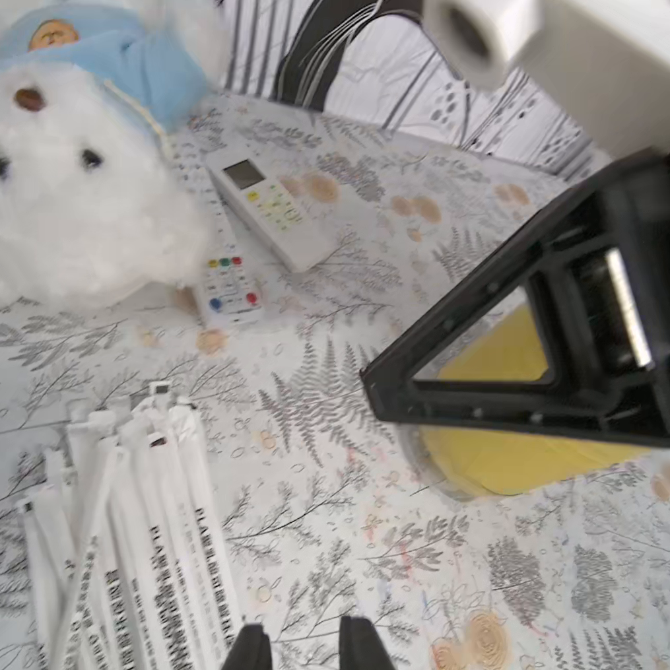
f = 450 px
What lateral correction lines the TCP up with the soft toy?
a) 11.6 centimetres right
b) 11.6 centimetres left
b

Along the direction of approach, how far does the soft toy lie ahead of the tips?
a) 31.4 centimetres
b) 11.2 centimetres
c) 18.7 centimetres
c

